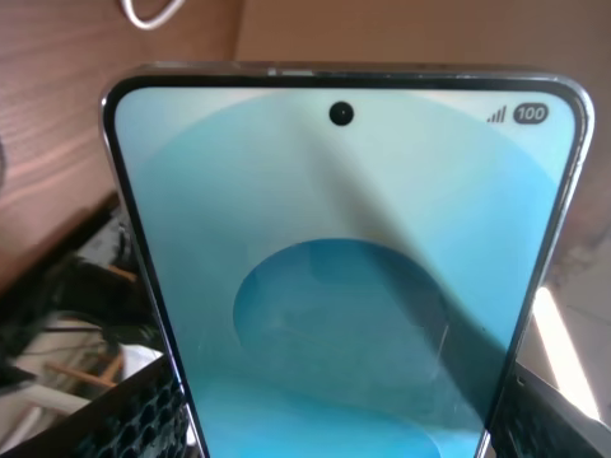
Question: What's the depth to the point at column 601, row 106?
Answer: Approximately 72.3cm.

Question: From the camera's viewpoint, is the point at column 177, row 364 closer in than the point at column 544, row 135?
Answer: no

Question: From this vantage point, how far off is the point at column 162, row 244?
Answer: Approximately 7.6cm.

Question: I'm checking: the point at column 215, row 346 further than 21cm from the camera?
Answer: no

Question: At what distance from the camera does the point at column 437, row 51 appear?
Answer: I'd say 72.8cm.

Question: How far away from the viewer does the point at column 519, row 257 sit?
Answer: About 6.8cm.

